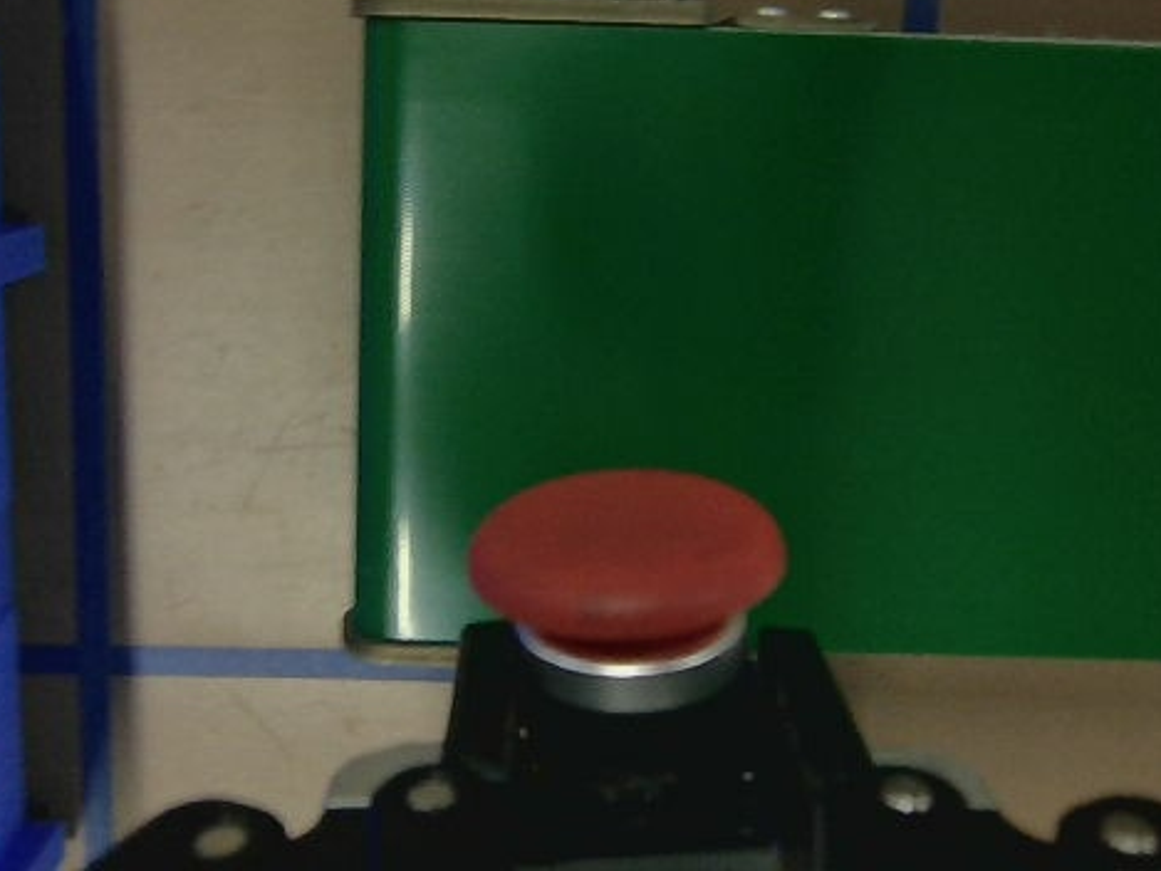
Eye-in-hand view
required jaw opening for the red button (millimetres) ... 40
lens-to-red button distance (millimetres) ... 142
